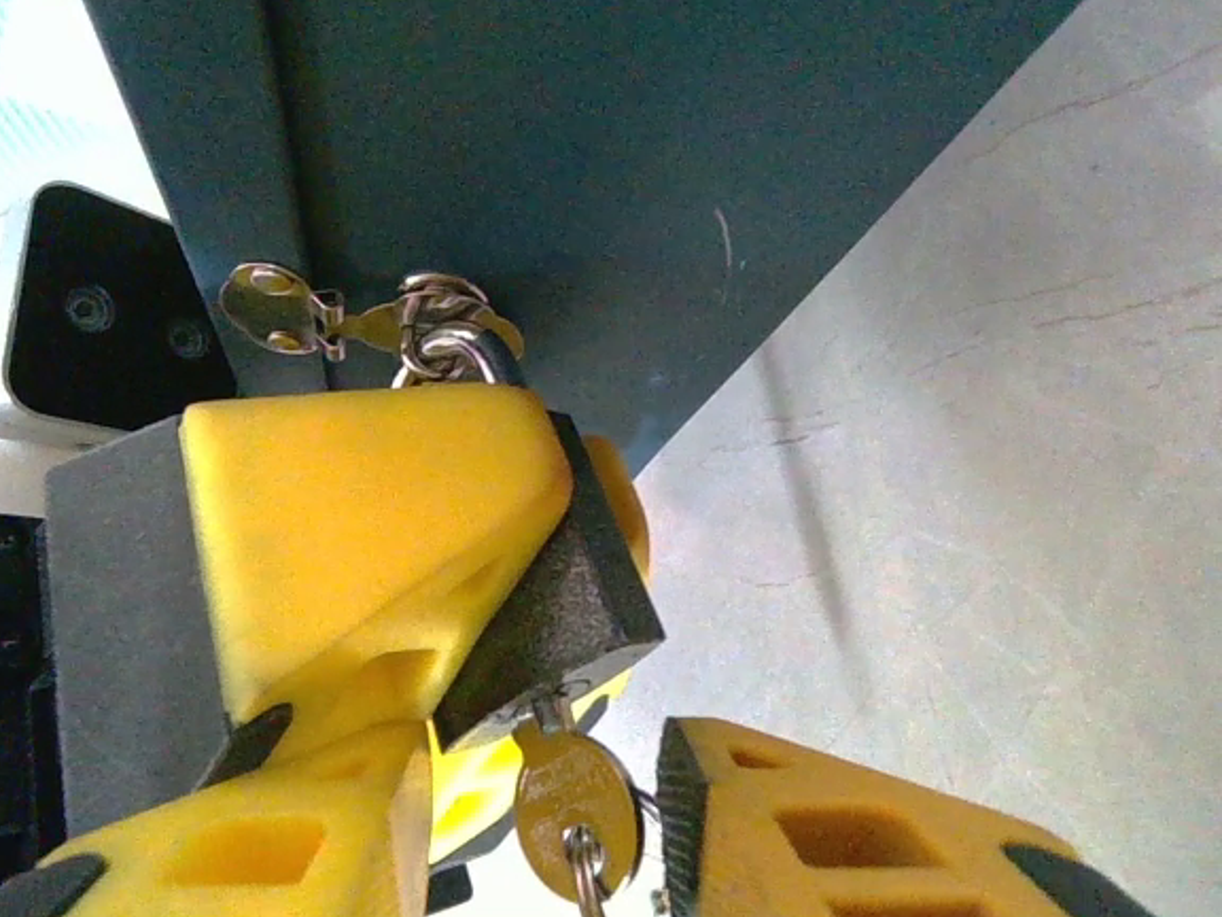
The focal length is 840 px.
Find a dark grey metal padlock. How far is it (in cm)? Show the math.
Position in the image: (586, 608)
Endpoints: (514, 586), (658, 643)
Size in pixels = sqrt((658 - 514)^2 + (643 - 586)^2) = 155 px
Actual size: about 1.5 cm
Distance from the camera = focal length * actual size / size in pixels = 840 * 1.5 / 155 = 8.1 cm
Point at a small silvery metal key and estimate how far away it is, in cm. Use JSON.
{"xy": [580, 814], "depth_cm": 8.4}
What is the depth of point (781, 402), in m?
0.162
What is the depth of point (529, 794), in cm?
8.6
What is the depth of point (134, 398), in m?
0.144
